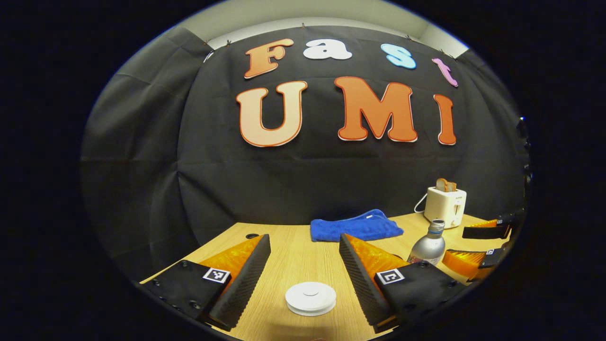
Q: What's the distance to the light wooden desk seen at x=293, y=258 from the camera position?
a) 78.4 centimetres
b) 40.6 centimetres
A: b
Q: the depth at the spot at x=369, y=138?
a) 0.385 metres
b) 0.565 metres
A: b
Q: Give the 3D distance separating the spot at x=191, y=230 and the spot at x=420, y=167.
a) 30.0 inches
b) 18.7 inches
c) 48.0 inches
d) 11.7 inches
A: c
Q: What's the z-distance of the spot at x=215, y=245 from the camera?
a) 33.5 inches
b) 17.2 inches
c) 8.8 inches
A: b
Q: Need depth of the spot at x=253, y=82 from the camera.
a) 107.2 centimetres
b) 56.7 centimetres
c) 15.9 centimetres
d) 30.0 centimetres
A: b
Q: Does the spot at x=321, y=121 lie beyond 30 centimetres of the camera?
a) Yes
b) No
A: a
